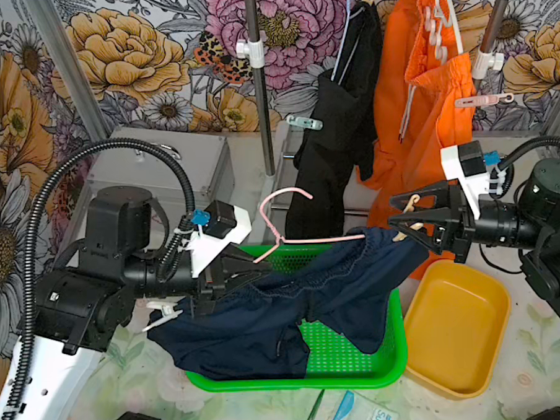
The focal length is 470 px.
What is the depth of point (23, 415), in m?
0.403
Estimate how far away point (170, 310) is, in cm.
62.0
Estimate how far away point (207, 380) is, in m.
0.770
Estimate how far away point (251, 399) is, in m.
0.820
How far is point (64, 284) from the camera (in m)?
0.458
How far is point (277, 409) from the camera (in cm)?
81.3
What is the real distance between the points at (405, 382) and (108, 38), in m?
0.946
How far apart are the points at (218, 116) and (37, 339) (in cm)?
85.7
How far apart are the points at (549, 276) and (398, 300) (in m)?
0.343
